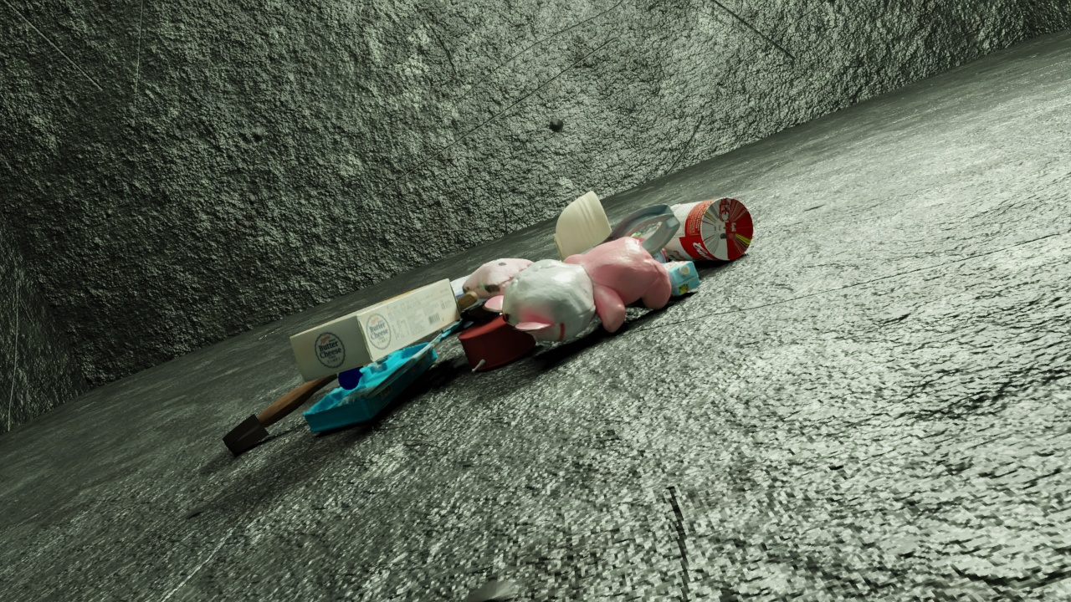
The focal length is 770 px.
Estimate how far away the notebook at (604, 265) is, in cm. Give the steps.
Opposite edges: (520, 330), (657, 261)
Actual size ≈ 25.5 cm
Apparent size = sqrt((657 - 520)^2 + (330 - 261)^2) = 153 px
Distance from the camera = focal length * actual size / apparent size = 770 * 25.5 / 153 = 128.3 cm
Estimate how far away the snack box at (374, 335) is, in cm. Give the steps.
Opposite edges: (296, 362), (455, 303)
Actual size ≈ 20.6 cm
Apparent size = sqrt((455 - 296)^2 + (362 - 303)^2) = 170 px
Distance from the camera = focal length * actual size / apparent size = 770 * 20.6 / 170 = 93.3 cm
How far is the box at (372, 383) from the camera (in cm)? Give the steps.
Opposite edges: (312, 432), (461, 323)
Actual size ≈ 24.4 cm
Apparent size = sqrt((461 - 312)^2 + (432 - 323)^2) = 185 px
Distance from the camera = focal length * actual size / apparent size = 770 * 24.4 / 185 = 101.6 cm
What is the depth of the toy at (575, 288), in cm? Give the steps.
Opposite edges: (505, 317), (667, 271)
Actual size ≈ 20.4 cm
Apparent size = sqrt((667 - 505)^2 + (317 - 271)^2) = 168 px
Distance from the camera = focal length * actual size / apparent size = 770 * 20.4 / 168 = 93.5 cm
